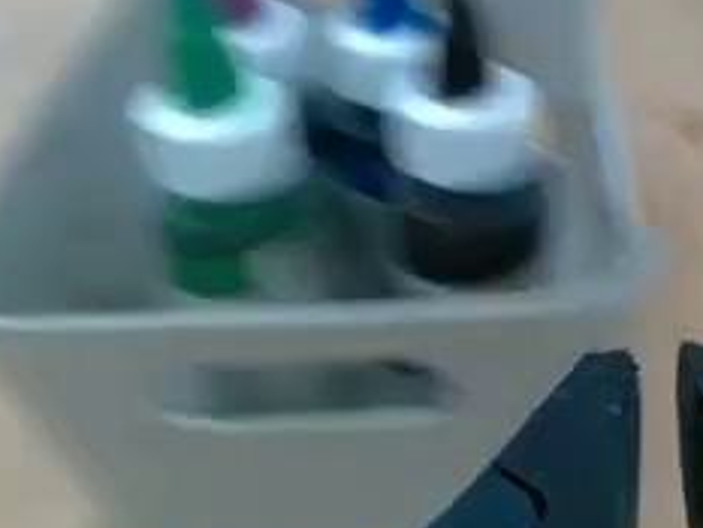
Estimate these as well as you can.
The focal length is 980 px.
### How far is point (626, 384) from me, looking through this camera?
roughly 9.1 centimetres

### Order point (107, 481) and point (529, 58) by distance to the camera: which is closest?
point (107, 481)

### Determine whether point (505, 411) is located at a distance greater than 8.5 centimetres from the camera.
yes

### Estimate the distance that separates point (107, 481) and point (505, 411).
roughly 8.3 centimetres

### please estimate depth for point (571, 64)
roughly 29.8 centimetres

